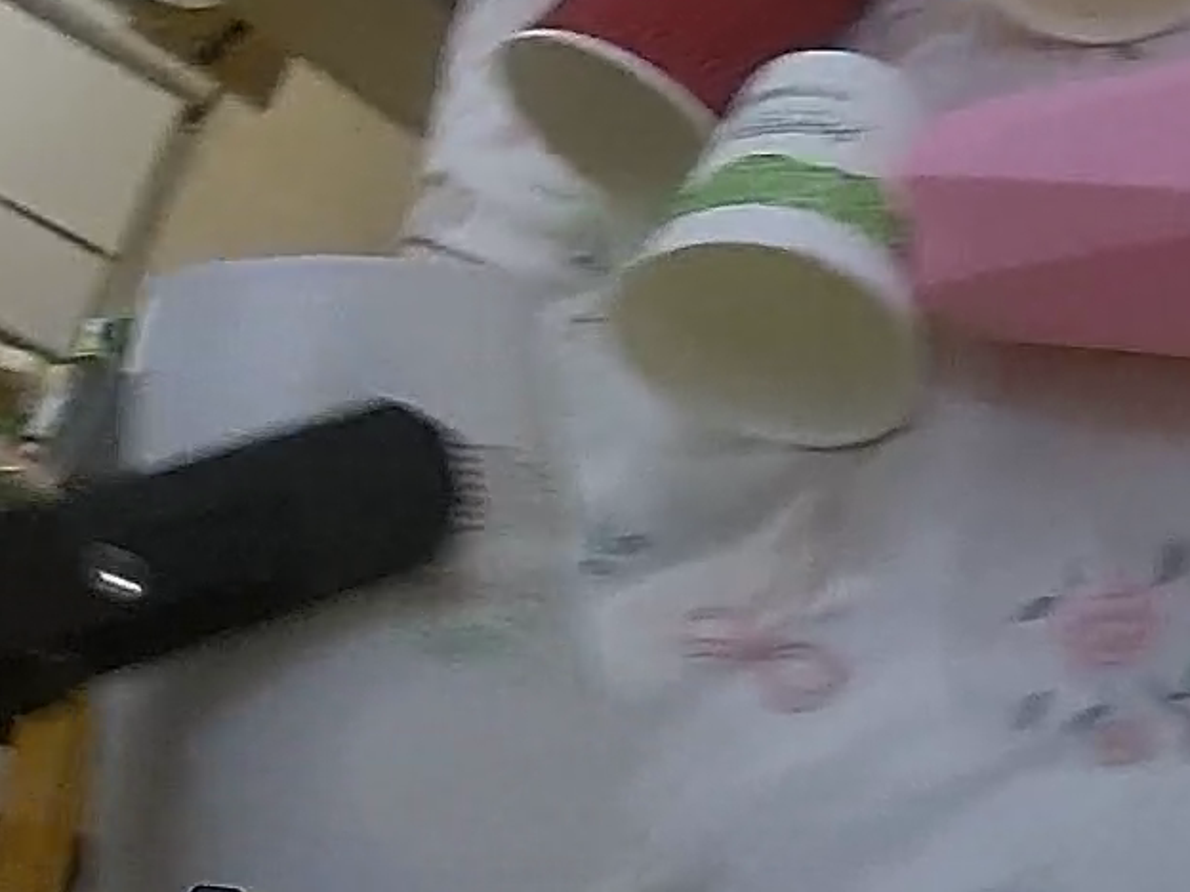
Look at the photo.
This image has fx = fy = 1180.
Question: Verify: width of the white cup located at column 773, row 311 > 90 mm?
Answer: No.

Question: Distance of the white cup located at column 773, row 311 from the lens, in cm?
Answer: 25.2 cm, roughly.

